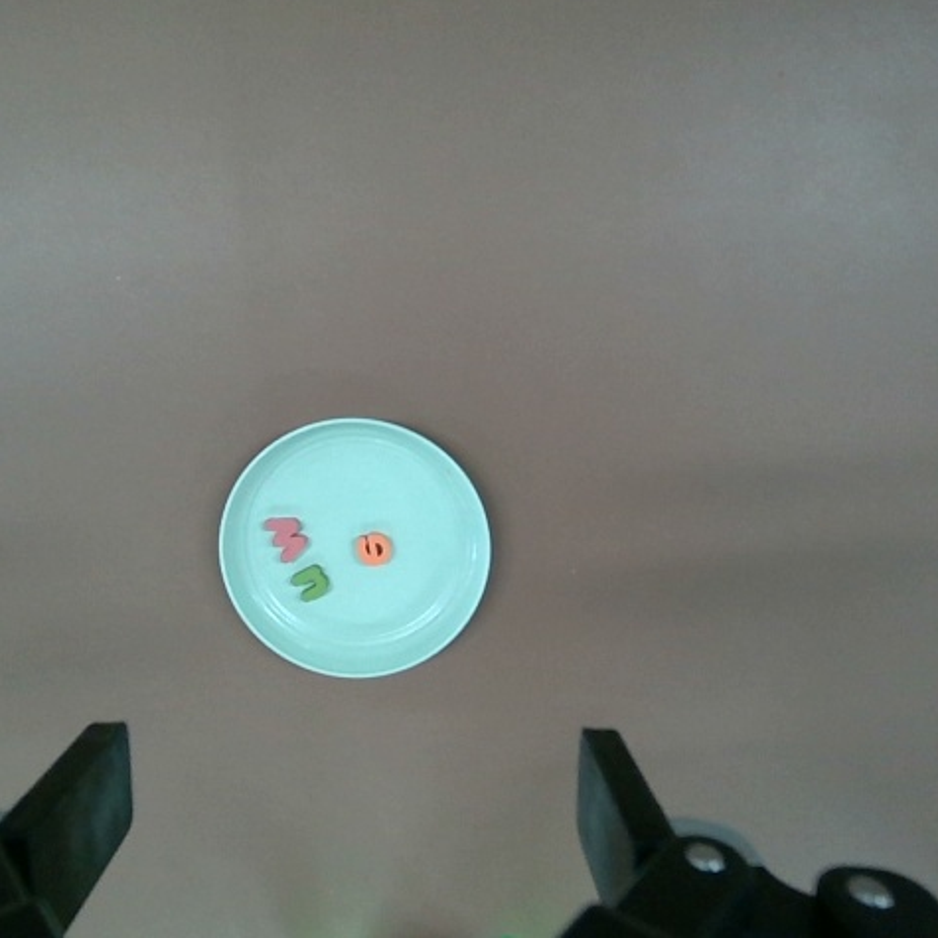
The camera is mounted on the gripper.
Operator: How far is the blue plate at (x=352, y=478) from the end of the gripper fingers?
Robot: 406 millimeters
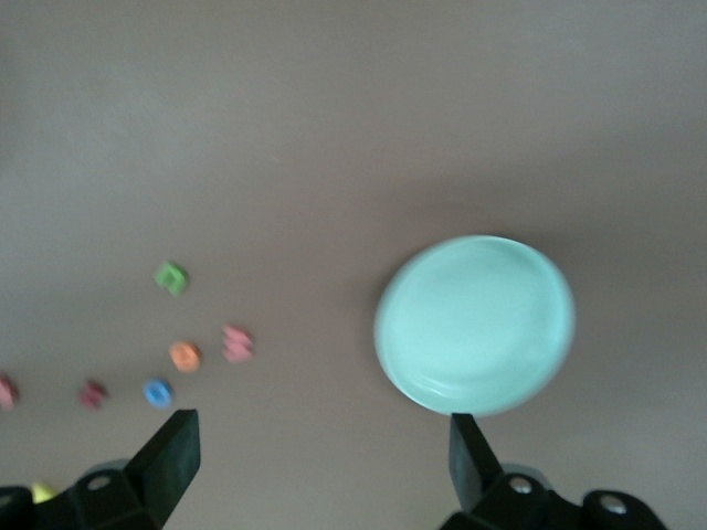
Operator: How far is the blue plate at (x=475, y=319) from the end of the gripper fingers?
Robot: 317 millimeters
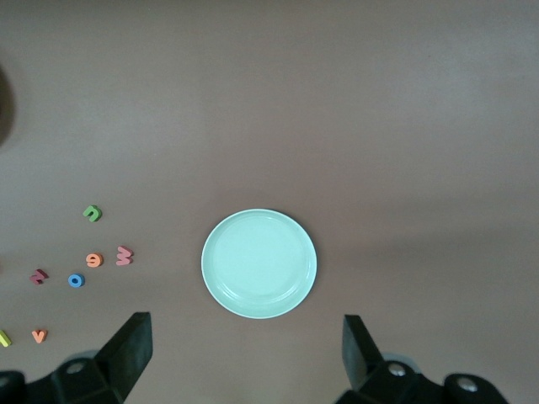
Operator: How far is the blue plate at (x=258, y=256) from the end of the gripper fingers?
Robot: 412 millimeters
